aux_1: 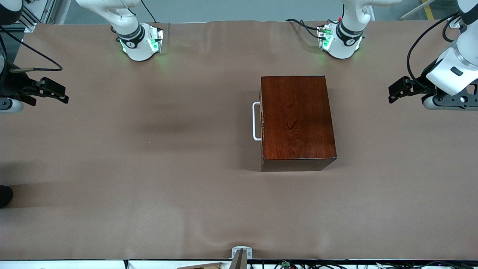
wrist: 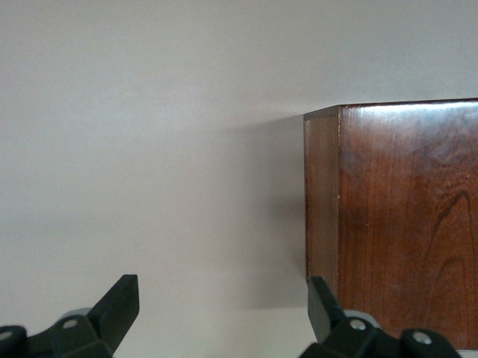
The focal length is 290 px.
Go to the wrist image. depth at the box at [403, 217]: 14.5 inches.
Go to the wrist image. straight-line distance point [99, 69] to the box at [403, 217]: 22.6 inches.
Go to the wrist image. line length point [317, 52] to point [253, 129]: 7.3 inches.
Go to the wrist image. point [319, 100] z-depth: 21.8 inches.
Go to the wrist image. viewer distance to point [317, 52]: 21.2 inches.
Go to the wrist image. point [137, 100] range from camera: 21.9 inches.
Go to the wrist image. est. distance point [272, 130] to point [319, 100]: 4.2 inches.
